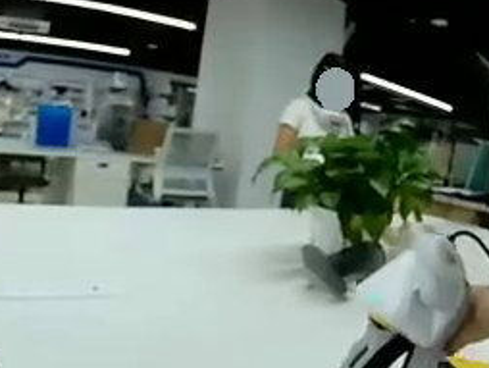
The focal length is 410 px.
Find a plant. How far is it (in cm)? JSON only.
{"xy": [370, 178], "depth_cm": 73.2}
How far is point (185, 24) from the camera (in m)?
4.520
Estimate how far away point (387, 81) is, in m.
4.279
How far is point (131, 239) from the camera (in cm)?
88.7
